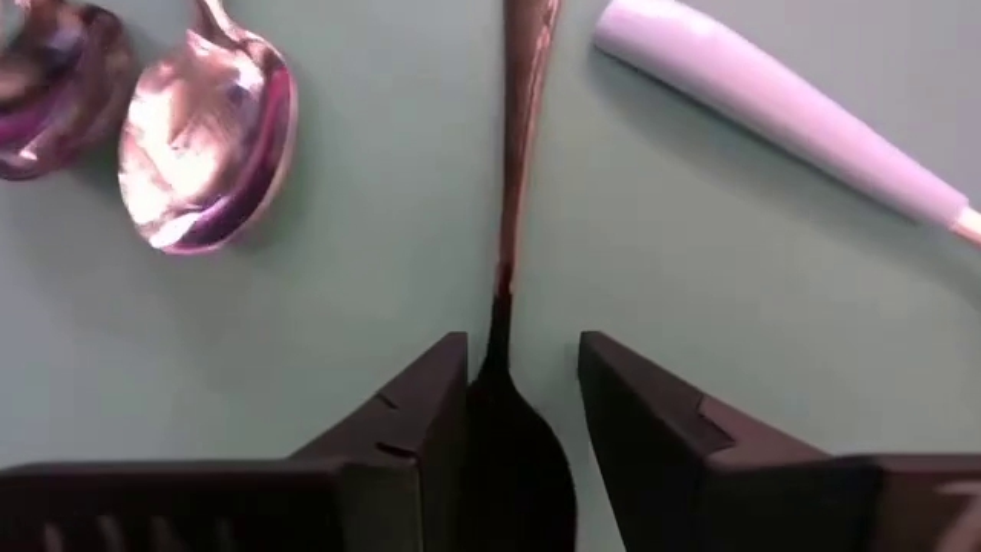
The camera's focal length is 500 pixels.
[request] Give the straight-line distance between the dark-handled spoon @ (520, 140) and the tool tip. (Unit: mm)
[reply] approx 50 millimeters
